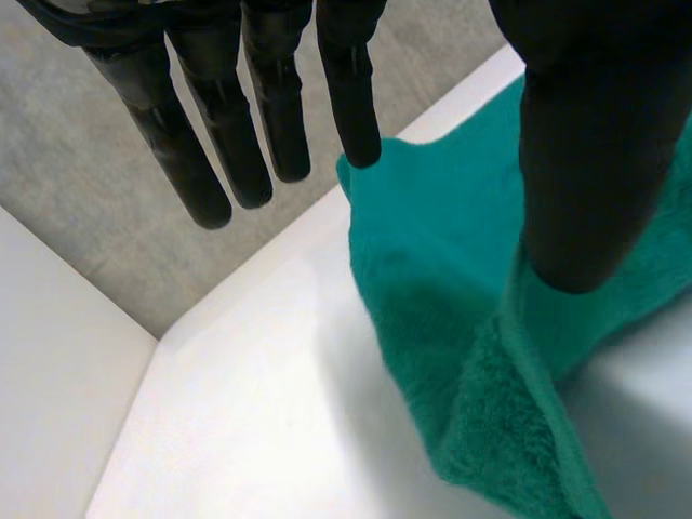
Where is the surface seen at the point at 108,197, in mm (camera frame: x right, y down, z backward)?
(-339, -94, -600)

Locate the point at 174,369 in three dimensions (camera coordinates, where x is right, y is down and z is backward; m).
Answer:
(-0.195, 0.120, -0.479)

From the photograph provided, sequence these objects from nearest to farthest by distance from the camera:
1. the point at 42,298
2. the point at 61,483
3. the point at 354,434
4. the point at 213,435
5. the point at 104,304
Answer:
1. the point at 354,434
2. the point at 213,435
3. the point at 61,483
4. the point at 42,298
5. the point at 104,304

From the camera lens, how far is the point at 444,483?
0.154 meters

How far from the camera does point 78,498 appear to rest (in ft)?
1.174

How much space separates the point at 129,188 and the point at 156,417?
0.348m

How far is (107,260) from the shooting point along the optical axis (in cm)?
62.4

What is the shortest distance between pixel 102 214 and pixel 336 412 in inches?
21.03

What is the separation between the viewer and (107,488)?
358 mm

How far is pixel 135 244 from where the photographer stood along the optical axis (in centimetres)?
62.6

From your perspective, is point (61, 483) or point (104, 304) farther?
point (104, 304)

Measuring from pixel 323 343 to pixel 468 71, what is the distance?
1.801 ft

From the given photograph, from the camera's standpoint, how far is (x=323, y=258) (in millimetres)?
427

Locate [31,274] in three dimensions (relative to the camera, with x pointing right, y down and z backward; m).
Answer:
(-0.398, 0.014, -0.531)

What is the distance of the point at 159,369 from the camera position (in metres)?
0.523

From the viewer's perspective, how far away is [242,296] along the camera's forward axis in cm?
52.0

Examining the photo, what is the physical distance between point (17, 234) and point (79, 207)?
0.081 meters

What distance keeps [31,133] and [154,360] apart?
34.3 cm

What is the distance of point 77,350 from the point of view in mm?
496

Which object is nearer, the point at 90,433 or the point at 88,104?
the point at 90,433

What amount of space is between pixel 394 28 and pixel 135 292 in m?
0.552

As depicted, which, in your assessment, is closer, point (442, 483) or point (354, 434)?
point (442, 483)

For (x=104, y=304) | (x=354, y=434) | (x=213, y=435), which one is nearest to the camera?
(x=354, y=434)
